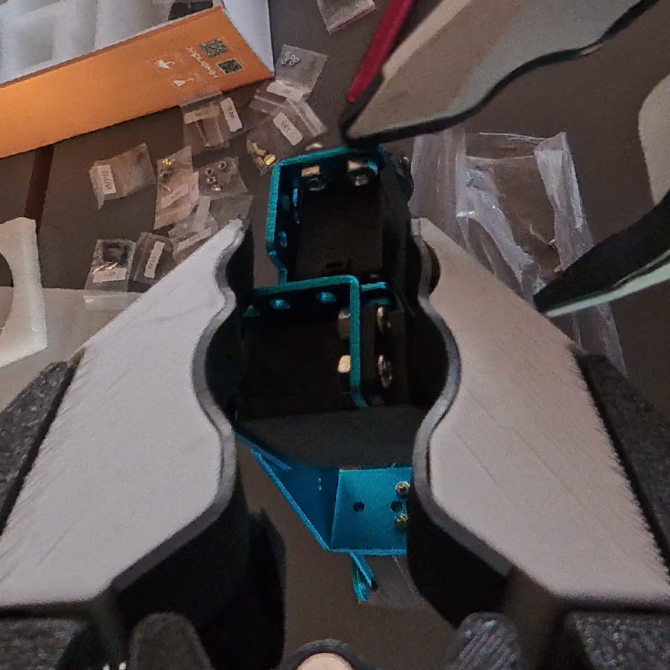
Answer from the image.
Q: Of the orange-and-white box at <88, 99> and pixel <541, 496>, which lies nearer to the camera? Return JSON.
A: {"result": "pixel <541, 496>"}
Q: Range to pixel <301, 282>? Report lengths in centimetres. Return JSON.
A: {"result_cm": 12.8}
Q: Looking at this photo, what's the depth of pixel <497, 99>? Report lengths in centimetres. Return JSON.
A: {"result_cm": 42.6}
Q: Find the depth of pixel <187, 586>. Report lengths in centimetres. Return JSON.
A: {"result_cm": 7.2}
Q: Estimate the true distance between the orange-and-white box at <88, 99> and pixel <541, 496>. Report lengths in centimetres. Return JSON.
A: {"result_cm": 51.2}
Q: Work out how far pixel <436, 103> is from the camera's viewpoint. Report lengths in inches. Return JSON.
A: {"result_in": 4.8}
